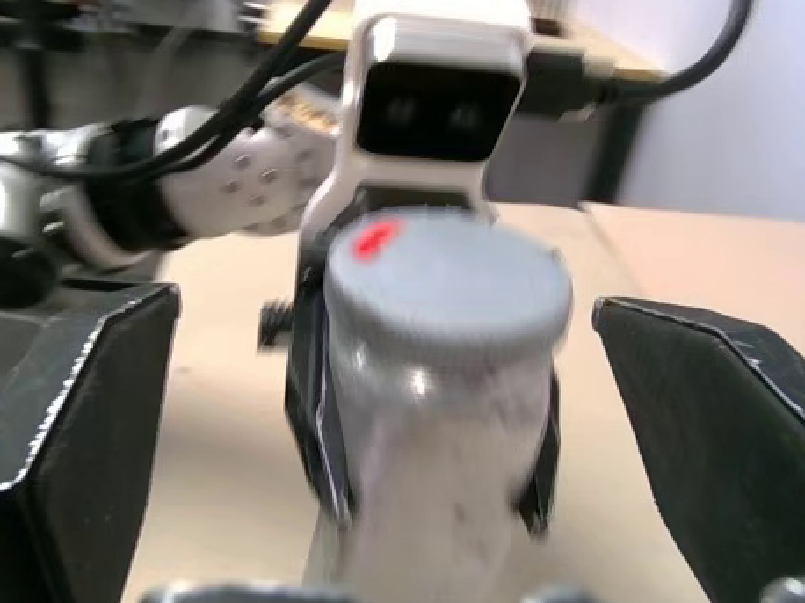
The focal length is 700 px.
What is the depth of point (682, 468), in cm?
8.3
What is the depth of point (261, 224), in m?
0.285
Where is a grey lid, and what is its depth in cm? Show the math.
Location: (438, 285)
Edge pixels: (328, 274), (570, 297)
Span in pixels = sqrt((570 - 328)**2 + (297 - 274)**2) = 243 px
Physical span ~ 4.5 cm
Depth = focal length * physical span / span in pixels = 700 * 4.5 / 243 = 13.0 cm
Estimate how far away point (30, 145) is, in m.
0.300
